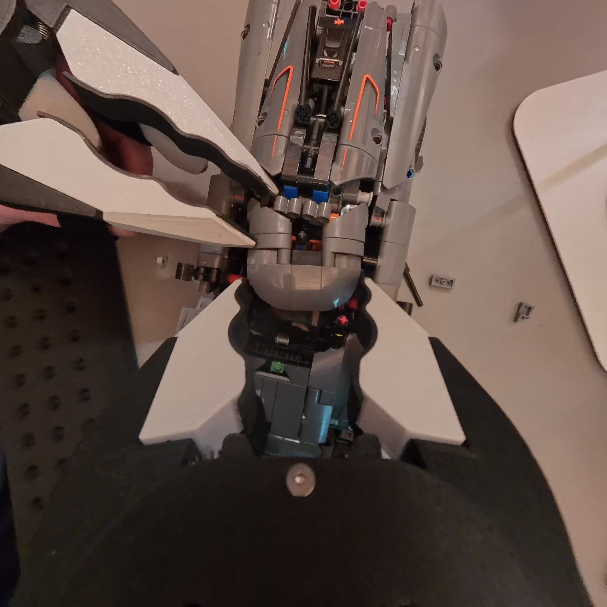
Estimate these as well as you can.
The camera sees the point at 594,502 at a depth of 6.6 inches.
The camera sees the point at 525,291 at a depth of 7.3 inches.
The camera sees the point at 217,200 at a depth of 6.1 inches.
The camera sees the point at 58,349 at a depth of 7.2 inches.
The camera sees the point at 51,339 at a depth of 7.3 inches.
